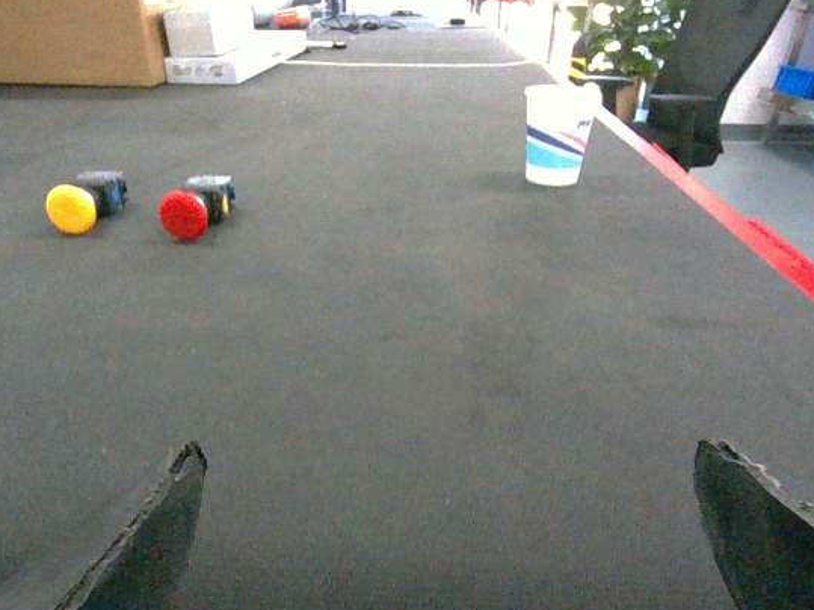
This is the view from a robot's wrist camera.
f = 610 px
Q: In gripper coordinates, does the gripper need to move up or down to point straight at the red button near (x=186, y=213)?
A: down
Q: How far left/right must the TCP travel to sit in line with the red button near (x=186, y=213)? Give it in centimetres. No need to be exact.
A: left by 18
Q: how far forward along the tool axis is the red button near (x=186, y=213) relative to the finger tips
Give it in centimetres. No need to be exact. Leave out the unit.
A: 39
